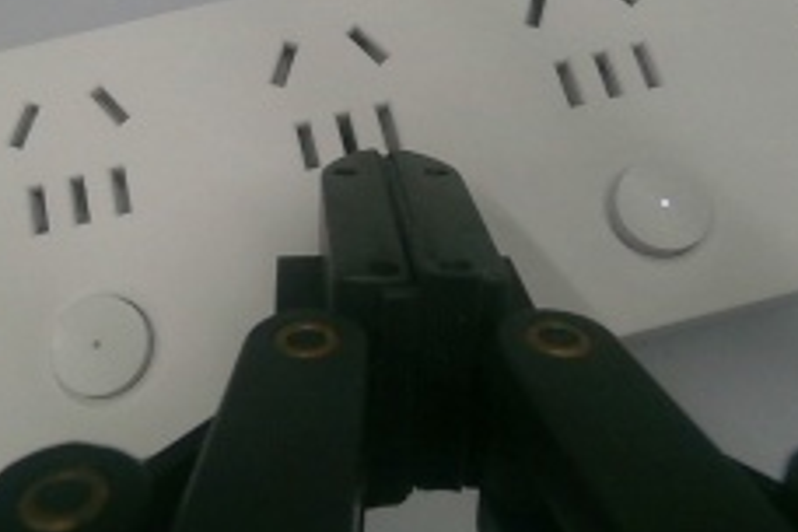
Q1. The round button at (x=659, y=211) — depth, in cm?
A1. 10.9 cm

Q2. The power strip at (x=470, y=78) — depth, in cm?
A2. 11.7 cm

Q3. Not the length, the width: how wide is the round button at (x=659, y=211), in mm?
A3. 14 mm

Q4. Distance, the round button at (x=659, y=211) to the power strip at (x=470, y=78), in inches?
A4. 1.3 in

